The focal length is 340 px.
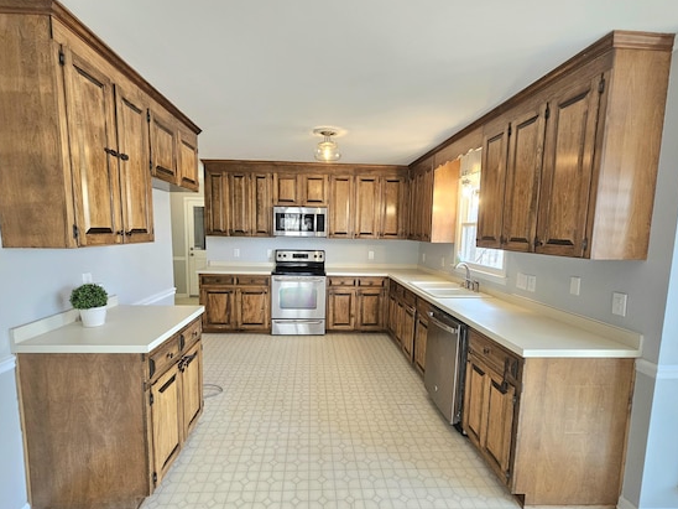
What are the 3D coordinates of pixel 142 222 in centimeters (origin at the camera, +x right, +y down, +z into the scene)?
(-132, -21, 222)

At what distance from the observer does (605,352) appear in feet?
5.97

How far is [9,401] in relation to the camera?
157cm

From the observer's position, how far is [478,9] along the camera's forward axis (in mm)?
1477

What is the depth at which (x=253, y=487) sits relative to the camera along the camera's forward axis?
6.40 feet

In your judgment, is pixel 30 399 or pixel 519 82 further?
pixel 519 82

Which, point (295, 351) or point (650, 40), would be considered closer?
point (650, 40)

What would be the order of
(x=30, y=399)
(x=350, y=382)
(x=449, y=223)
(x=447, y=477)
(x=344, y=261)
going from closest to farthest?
(x=30, y=399)
(x=447, y=477)
(x=350, y=382)
(x=449, y=223)
(x=344, y=261)

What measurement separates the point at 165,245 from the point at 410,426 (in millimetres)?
2866

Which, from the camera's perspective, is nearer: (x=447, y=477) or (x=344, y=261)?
(x=447, y=477)

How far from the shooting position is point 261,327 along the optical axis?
4817 millimetres

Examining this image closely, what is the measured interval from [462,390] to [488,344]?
570 mm

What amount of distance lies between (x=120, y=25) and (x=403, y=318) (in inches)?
144

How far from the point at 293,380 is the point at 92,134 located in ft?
8.65

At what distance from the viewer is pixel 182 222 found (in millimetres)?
6721

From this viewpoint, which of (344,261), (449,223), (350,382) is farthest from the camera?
(344,261)

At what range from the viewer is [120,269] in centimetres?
261

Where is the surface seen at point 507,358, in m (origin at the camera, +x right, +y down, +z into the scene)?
(0.97, 0.60, 1.96)

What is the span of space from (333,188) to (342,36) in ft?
11.0

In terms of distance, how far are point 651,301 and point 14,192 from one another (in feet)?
10.4

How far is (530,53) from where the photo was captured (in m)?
1.86

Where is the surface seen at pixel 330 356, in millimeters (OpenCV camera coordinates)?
(-104, 1247, 4081)

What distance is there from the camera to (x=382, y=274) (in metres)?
4.87
